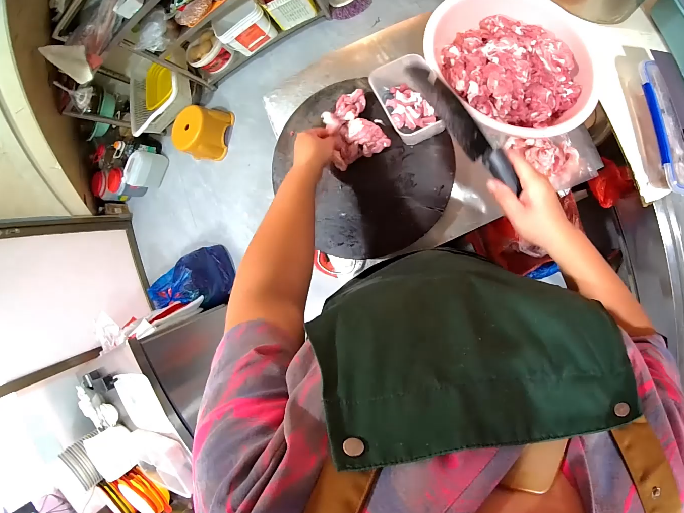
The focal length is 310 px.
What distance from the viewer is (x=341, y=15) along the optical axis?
4.041 ft

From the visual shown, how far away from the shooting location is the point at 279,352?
0.837 feet

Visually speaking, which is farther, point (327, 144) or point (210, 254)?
point (210, 254)

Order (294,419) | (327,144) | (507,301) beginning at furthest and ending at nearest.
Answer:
1. (327,144)
2. (507,301)
3. (294,419)

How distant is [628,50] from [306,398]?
31.84 inches

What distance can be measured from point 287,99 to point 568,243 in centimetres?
60.5

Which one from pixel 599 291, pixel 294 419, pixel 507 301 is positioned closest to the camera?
pixel 294 419

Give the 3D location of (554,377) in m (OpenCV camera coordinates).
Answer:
(0.142, 0.087, 0.164)

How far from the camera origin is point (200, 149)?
142.3 centimetres

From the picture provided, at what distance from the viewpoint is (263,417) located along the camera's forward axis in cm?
19.8

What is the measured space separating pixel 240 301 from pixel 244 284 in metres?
0.02

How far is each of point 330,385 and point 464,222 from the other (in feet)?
1.50

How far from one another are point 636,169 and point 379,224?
0.52 m

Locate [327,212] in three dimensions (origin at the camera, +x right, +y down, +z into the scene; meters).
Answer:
(-0.027, -0.083, 0.578)

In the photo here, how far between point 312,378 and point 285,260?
0.567 feet

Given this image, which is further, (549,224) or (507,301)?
(549,224)

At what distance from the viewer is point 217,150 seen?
1476 millimetres

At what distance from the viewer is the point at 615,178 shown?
0.53 meters

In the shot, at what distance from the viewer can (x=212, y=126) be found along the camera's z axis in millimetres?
1417

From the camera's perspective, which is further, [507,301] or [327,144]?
[327,144]

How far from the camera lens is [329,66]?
1.928ft

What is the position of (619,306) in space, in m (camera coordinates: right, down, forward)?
(0.315, 0.062, 0.247)

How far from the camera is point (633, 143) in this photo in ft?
1.18
